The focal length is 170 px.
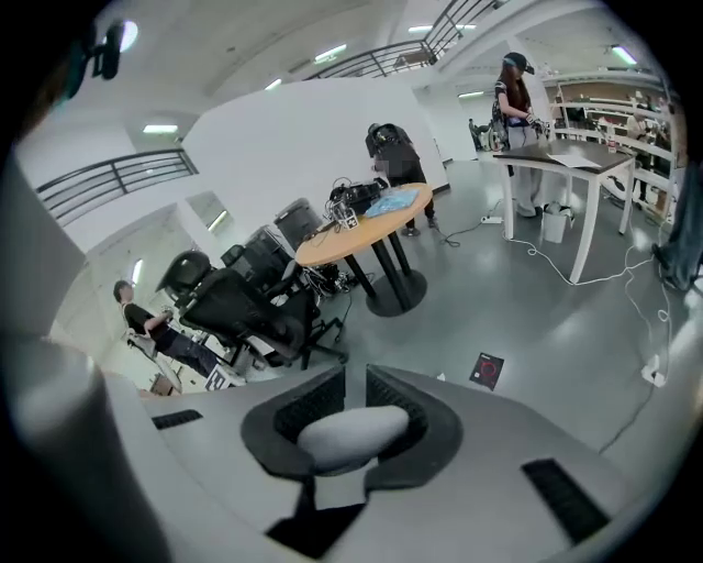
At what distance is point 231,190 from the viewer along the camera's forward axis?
2.560 meters

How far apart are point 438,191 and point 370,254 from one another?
6.580 ft

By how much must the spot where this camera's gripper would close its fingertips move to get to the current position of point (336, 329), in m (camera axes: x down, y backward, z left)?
(0.374, -1.419, 0.158)

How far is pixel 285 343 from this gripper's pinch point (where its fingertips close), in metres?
0.963

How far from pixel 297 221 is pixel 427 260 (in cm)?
188.6

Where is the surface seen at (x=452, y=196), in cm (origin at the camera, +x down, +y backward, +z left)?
(-149.2, -239.4, -166.2)

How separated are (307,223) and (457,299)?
221.4 cm

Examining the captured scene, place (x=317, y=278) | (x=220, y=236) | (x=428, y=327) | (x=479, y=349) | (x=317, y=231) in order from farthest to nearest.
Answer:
1. (x=220, y=236)
2. (x=317, y=278)
3. (x=317, y=231)
4. (x=428, y=327)
5. (x=479, y=349)

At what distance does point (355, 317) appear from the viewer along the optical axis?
1.521 meters

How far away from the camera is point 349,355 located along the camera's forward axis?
1.233m

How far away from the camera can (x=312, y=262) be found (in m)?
0.832

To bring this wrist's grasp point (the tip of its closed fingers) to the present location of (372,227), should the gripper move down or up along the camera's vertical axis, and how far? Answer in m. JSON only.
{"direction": "up", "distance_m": 0.330}

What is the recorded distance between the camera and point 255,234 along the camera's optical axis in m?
2.545

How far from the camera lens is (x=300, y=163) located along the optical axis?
240.8cm

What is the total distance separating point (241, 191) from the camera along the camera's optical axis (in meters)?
2.593

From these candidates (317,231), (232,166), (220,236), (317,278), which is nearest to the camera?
(317,231)

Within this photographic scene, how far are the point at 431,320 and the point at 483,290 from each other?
45.1 cm

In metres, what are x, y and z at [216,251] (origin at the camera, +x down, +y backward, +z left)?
(-0.586, -2.448, 2.456)

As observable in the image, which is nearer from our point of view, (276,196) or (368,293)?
(368,293)

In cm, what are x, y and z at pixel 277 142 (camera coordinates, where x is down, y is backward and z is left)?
(-243.3, -218.9, 132.0)

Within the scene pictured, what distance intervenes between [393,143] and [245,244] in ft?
8.445

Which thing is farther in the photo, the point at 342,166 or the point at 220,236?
the point at 220,236

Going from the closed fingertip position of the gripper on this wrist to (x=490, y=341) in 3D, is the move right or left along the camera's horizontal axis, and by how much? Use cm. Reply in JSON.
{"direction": "right", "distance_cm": 79.9}

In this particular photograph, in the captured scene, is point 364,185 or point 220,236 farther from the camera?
point 220,236

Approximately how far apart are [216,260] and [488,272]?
3781 millimetres

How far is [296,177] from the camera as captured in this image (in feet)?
8.304

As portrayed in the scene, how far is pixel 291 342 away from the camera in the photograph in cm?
93.4
